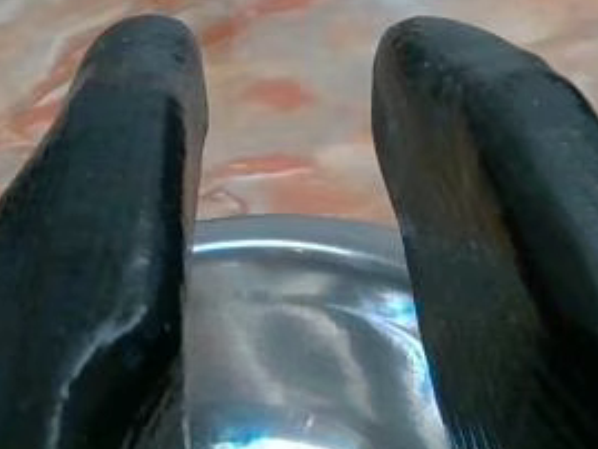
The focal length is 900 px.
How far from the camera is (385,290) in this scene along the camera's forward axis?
0.160 m

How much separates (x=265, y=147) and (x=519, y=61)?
19.3cm

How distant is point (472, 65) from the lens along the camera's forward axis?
0.081 m

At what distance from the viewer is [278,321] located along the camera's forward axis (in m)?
0.167

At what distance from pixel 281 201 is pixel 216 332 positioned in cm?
8.5

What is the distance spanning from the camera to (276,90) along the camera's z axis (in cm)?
30.0

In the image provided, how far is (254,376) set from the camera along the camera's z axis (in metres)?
0.168

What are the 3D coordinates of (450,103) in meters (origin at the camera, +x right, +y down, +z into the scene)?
(0.013, -0.011, 0.079)

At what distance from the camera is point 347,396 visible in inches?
6.36

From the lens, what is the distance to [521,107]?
75 mm

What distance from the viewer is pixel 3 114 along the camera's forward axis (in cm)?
31.9

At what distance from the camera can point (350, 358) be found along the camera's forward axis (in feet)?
0.530

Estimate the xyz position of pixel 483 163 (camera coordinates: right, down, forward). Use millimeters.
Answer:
(14, -5, 73)

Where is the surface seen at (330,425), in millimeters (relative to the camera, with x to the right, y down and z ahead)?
(4, 34, 163)
